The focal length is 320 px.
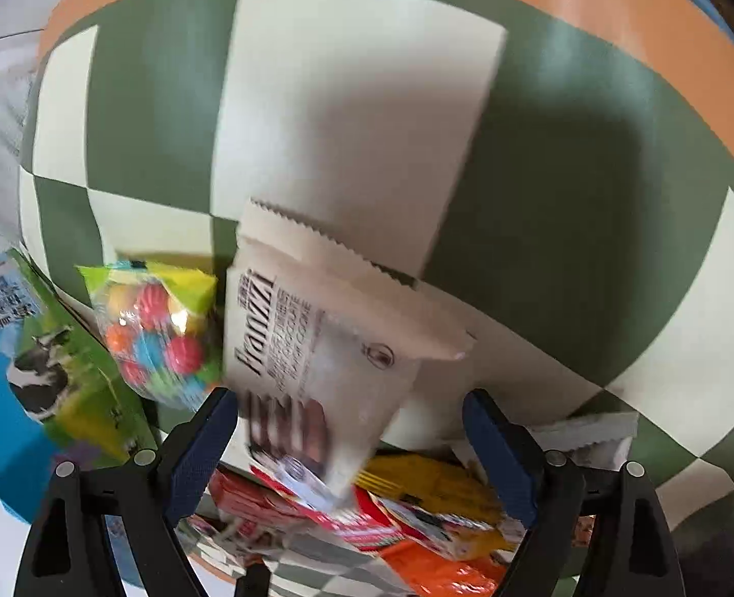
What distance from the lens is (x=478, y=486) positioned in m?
0.108

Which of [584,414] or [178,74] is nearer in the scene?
[178,74]

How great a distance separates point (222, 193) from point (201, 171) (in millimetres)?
11

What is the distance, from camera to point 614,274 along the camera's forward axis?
0.213 feet

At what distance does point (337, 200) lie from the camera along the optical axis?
77mm

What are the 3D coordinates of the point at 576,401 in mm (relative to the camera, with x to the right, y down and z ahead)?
(71, 34, 85)

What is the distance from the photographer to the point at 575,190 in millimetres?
60

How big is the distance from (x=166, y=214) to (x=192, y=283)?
0.027m

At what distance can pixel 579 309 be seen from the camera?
2.85 inches

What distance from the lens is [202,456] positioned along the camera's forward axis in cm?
7.5

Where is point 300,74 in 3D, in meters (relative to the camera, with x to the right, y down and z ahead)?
(-0.016, -0.056, 0.062)

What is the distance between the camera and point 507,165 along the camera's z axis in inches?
2.47

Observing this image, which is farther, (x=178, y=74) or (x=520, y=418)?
(x=520, y=418)

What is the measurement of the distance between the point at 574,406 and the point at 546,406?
11 millimetres

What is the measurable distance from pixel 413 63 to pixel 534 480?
0.101 m

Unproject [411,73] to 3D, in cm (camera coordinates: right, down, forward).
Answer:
(1.1, -5.0, 5.6)

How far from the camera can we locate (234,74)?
6.5 centimetres

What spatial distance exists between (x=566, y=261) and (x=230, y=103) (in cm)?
9.9

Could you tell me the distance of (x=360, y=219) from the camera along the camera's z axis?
0.255 feet

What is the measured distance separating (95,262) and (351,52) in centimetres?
15.6
